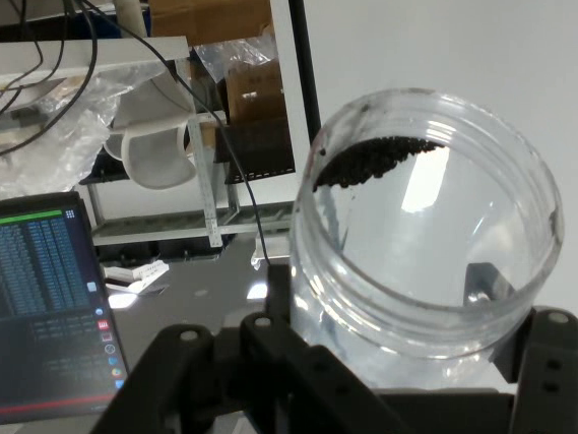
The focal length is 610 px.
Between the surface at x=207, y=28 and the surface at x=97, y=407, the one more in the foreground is the surface at x=97, y=407.
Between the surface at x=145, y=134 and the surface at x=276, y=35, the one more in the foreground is the surface at x=276, y=35.
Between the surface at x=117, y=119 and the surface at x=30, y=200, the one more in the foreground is the surface at x=30, y=200.
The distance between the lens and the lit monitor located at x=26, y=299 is 882 mm.
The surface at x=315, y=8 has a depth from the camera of 953 mm.
